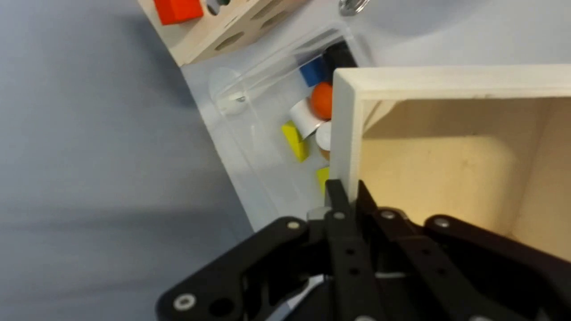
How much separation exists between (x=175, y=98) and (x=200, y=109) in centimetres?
5.5

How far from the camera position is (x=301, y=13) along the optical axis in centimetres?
44.1

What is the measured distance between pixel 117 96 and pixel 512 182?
47.9 centimetres

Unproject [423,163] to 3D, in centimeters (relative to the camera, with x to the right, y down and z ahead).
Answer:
(8.8, 0.0, 21.4)

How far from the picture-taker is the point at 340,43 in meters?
0.430

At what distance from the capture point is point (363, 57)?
1.404 ft

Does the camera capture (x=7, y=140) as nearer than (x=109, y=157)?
Yes

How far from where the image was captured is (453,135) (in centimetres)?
20.8

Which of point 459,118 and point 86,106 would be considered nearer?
point 459,118

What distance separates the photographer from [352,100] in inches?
5.40

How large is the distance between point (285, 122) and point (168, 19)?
0.245 m

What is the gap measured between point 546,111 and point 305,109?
315 mm

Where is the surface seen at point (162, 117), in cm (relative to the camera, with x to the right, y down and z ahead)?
(-20.1, -7.4, 52.7)

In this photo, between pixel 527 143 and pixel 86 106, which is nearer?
pixel 527 143

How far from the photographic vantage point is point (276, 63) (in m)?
0.492

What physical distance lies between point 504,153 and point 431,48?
21.8 cm

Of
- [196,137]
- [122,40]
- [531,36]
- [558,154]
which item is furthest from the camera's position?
[196,137]

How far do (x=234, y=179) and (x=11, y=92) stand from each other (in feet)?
1.184

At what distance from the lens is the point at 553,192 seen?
205 millimetres

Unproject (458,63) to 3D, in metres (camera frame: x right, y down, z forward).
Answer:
(0.198, -0.116, 0.381)

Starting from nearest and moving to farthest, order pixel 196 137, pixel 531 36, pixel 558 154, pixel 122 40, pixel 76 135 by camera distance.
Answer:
pixel 558 154, pixel 531 36, pixel 76 135, pixel 122 40, pixel 196 137

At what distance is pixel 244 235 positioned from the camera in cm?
65.3

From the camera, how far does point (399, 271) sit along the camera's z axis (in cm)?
10.2
